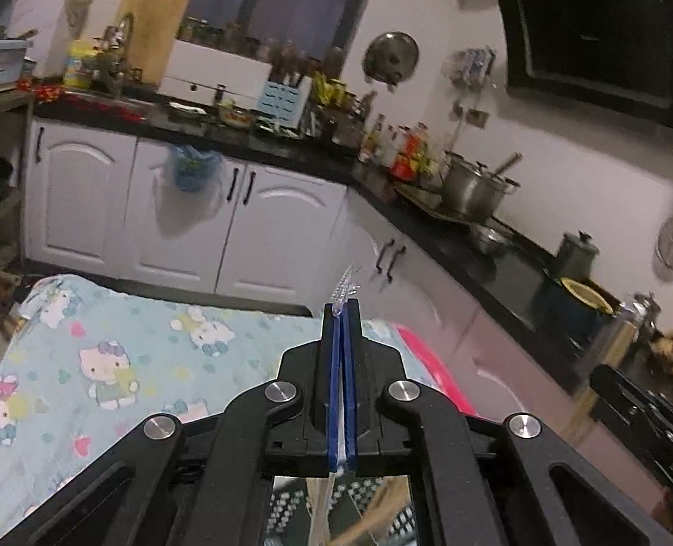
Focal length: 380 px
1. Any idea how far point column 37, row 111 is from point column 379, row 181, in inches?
52.4 inches
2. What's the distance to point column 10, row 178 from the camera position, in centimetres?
97.5 centimetres
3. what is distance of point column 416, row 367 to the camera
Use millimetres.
744 millimetres
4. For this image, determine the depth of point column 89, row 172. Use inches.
43.6 inches
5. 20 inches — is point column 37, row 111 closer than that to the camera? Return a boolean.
false
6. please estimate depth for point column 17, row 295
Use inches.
32.8 inches
